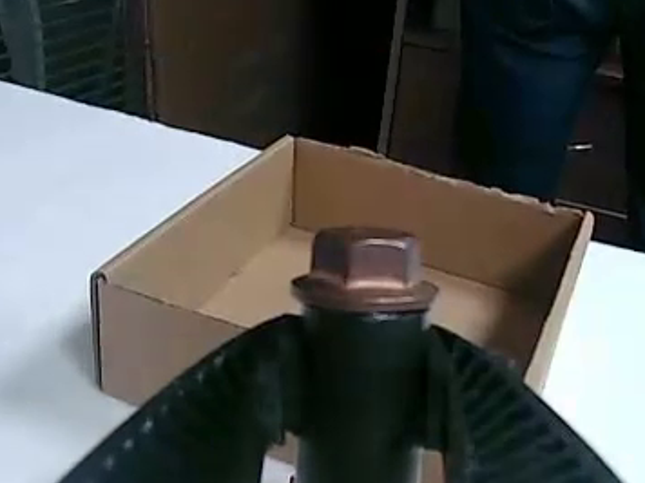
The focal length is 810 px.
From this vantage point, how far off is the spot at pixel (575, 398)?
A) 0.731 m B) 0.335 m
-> B) 0.335 m
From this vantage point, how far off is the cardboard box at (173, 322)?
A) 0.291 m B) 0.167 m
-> A) 0.291 m
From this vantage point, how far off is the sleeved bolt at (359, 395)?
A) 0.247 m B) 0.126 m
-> B) 0.126 m
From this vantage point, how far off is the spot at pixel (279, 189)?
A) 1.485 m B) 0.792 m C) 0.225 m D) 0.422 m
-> D) 0.422 m
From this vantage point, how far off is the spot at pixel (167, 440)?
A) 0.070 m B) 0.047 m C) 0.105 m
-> C) 0.105 m
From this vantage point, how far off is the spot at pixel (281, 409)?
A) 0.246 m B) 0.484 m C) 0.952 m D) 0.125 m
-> D) 0.125 m
